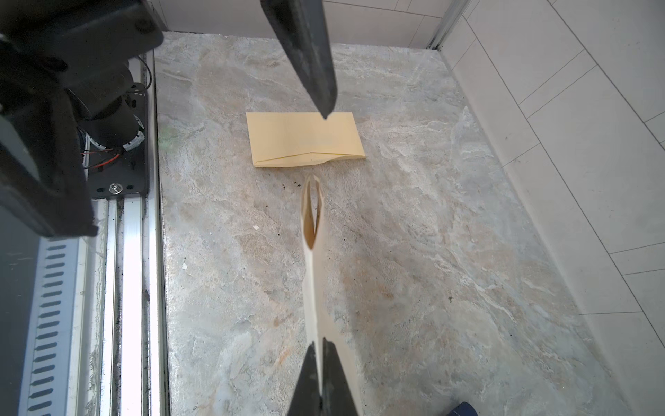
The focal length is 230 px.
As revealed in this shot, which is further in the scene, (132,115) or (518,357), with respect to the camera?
(518,357)

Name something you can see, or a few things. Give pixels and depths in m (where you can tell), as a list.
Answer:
- folded layers [312, 216]
- envelope [306, 139]: 0.451 m

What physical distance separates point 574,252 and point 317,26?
0.671 metres

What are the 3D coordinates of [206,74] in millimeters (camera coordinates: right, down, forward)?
(-220, -271, 451)

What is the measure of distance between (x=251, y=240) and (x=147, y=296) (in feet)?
0.487

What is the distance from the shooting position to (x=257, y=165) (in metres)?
0.406

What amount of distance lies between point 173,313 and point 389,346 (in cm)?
30.9

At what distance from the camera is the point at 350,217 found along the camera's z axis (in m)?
0.415

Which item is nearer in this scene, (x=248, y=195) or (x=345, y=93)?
(x=248, y=195)

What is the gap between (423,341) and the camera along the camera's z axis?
370 mm

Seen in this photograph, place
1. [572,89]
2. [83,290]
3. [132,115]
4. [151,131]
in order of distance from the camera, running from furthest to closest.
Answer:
1. [572,89]
2. [151,131]
3. [132,115]
4. [83,290]

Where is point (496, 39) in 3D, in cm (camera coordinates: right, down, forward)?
(42.2, -41.4, 56.1)

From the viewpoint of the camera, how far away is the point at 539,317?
43.6 cm

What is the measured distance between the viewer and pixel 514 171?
560 mm

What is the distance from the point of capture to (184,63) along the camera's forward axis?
448 millimetres

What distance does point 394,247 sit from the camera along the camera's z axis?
0.415 metres

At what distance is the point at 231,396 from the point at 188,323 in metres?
0.102

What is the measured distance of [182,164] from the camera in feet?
1.242
